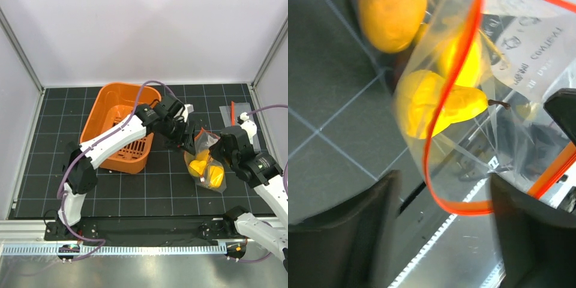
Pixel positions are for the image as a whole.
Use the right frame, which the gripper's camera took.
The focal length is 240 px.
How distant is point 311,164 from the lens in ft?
0.946

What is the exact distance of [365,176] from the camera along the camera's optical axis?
33.6cm

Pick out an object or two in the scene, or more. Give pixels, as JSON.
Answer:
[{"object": "zipper", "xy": [428, 151]}]

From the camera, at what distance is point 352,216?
0.251 feet

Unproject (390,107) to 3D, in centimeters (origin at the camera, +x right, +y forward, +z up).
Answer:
(-5.5, 31.8, 4.8)

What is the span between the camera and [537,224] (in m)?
0.063

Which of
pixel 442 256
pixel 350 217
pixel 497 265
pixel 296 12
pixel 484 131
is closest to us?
pixel 350 217

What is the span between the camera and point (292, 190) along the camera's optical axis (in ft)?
0.939

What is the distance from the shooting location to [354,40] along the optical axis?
0.264 metres

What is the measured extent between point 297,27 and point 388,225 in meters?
0.220

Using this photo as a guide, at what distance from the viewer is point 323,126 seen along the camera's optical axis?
0.917 ft

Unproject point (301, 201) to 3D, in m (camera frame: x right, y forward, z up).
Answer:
(-0.159, 0.297, -0.070)

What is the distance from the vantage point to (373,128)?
31.6 cm

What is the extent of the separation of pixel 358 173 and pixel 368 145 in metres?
0.042

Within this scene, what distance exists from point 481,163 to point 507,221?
0.369 m

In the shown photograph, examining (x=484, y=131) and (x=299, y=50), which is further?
(x=484, y=131)

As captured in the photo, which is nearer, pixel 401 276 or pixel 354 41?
pixel 354 41

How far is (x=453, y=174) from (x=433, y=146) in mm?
82
